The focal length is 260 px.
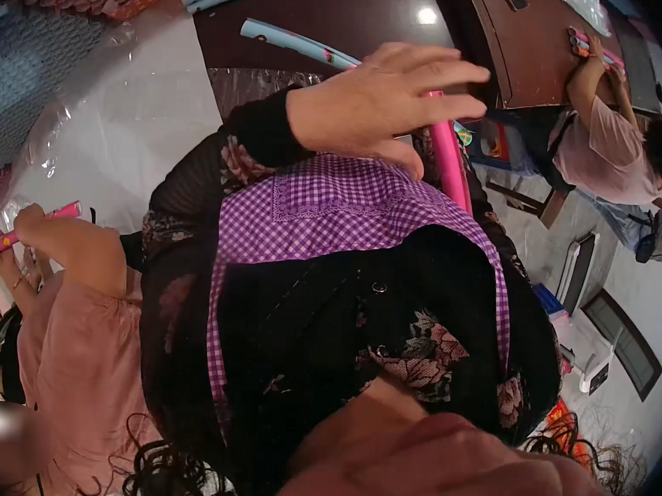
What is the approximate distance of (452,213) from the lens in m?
0.208

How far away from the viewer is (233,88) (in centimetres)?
42.6

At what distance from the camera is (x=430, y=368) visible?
0.125m

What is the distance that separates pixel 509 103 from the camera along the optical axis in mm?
413

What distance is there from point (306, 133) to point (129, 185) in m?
0.586

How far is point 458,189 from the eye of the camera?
9.87 inches

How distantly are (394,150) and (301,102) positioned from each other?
0.278ft

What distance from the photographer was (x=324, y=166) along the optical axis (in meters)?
0.266

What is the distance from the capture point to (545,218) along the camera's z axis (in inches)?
41.92

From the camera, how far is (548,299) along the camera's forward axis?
1.871 meters

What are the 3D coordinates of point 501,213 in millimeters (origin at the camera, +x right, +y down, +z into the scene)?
(1177, -240, 1517)

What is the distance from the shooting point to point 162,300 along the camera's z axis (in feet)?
0.636

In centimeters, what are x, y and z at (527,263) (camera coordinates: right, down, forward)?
(171.5, 13.1, 181.0)

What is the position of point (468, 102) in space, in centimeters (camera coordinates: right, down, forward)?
(10.8, -11.1, 15.8)
